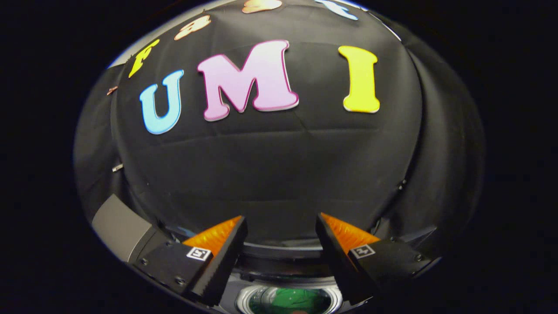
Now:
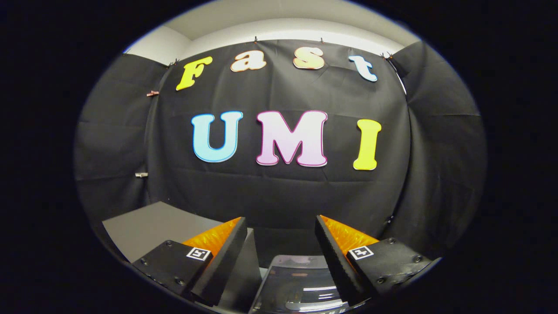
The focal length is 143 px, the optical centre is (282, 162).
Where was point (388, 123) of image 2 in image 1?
[385, 57]
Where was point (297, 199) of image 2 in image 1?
[267, 160]
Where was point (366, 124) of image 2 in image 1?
[353, 52]
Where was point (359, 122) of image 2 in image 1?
[341, 48]
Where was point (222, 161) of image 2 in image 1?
[171, 128]
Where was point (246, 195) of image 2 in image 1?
[206, 164]
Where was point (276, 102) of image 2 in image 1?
[219, 47]
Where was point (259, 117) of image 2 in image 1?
[199, 67]
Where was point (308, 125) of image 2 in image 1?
[262, 58]
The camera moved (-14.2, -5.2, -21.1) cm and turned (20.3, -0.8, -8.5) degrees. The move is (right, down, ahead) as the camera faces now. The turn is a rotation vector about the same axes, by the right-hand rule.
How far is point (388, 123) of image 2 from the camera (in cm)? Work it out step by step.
In image 1: (385, 57)
Lens distortion: too large to triangulate
Depth by eye ≈ 66.2 cm
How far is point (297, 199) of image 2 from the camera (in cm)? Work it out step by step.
In image 1: (267, 160)
Lens distortion: too large to triangulate
Depth by eye ≈ 74.3 cm
